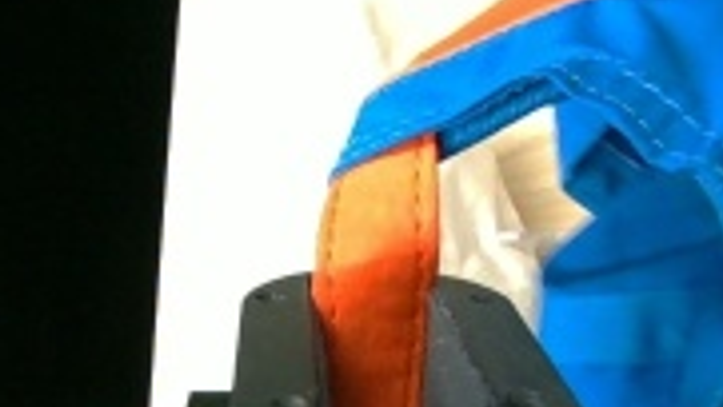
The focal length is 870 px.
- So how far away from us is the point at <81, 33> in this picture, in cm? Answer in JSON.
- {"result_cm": 133.8}
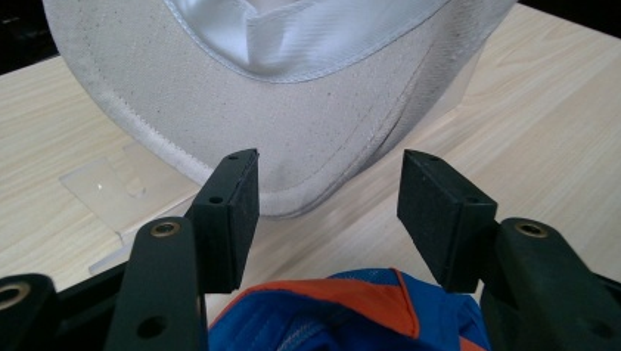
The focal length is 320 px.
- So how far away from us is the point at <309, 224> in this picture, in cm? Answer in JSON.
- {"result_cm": 22.7}
